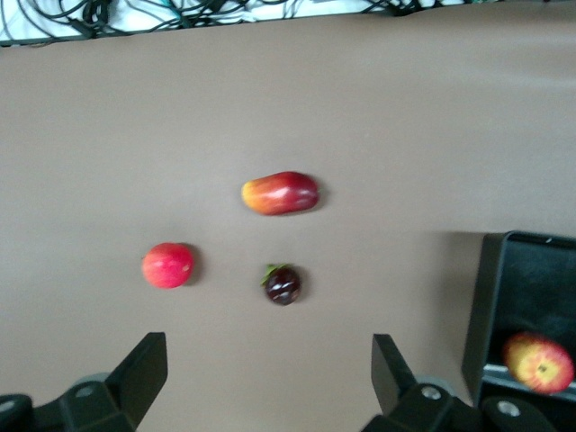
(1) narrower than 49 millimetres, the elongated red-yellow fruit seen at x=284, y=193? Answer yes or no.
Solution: no
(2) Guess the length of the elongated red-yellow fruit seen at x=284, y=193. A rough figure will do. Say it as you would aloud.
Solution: one hundred sixteen millimetres
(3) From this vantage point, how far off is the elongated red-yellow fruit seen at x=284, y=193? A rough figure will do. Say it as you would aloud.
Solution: five hundred fourteen millimetres
